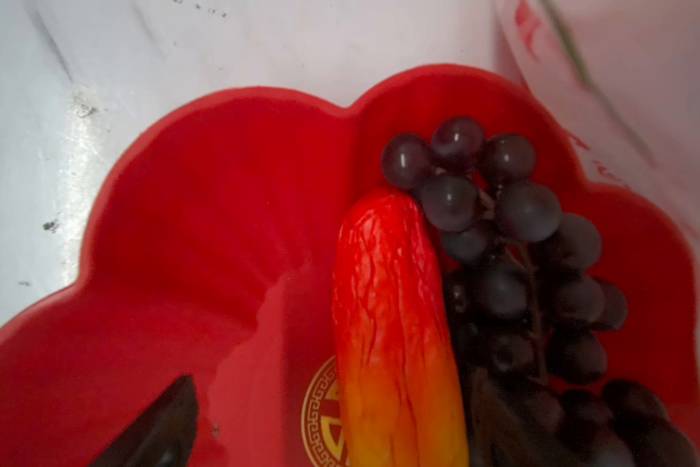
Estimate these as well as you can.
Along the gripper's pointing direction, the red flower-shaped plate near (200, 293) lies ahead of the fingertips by 3.7 cm.
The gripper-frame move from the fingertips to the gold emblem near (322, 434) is 0.6 cm to the left, 6.1 cm down and 2.8 cm forward.
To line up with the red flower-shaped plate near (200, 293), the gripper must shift left.
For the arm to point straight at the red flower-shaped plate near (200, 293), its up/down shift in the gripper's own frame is 0.3 cm up.
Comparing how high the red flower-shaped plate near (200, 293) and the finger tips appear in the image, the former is higher.
